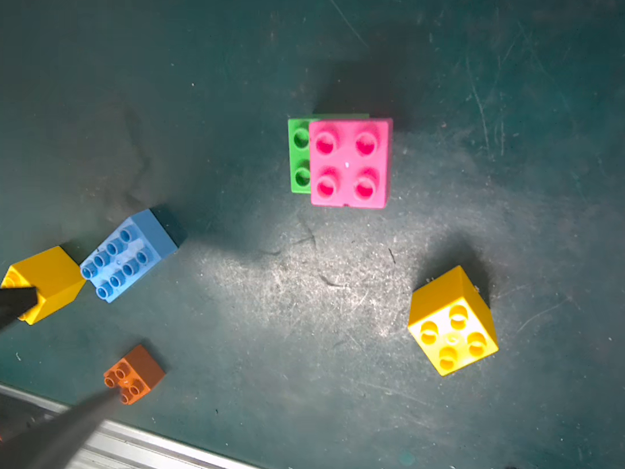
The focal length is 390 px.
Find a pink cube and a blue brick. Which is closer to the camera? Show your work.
Pink cube: pixel (349, 143), depth ≈ 15.5 cm
Blue brick: pixel (138, 244), depth ≈ 25.1 cm
Depths: 15.5 < 25.1
Closer to the camera: pink cube
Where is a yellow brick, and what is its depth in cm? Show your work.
Position in the image: (452, 328)
Endpoints: (428, 283), (473, 361)
Size in pixels = √((473 - 428)² + (361 - 283)²) = 90 px
Actual size ≈ 4.6 cm
Depth = focal length · actual size / size in pixels = 390 · 4.6 / 90 = 19.9 cm
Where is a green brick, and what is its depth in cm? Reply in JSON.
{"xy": [299, 124], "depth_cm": 17.8}
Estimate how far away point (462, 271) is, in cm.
21.4
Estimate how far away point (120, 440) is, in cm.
37.0
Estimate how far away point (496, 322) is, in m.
0.223
